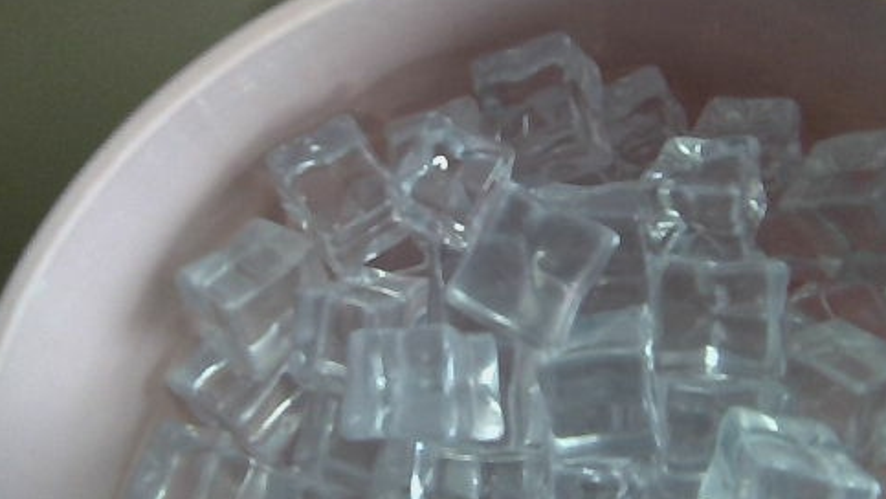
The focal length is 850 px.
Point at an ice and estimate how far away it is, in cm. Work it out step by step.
Pixel: (424, 384)
Endpoints: (347, 384), (498, 384)
Span in the image = 498 - 347 = 151 px
Actual span ≈ 2.8 cm
Depth = focal length * actual span / span in the image = 850 * 2.8 / 151 = 15.8 cm
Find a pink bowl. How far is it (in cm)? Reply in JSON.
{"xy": [742, 10], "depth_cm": 13.8}
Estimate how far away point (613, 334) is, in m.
0.161
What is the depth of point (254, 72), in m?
0.124
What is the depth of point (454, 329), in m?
0.158
